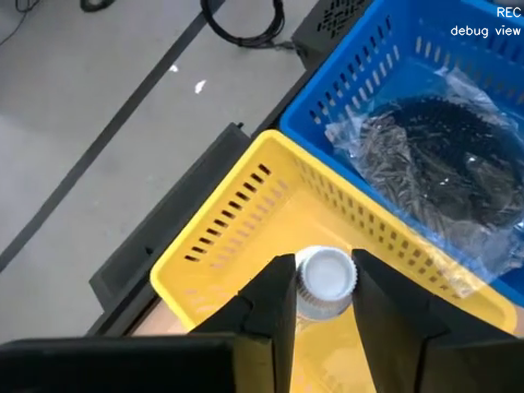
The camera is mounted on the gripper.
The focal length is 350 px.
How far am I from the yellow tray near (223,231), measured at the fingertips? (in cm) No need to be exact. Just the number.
12
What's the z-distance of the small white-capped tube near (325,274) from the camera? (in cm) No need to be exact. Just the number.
9
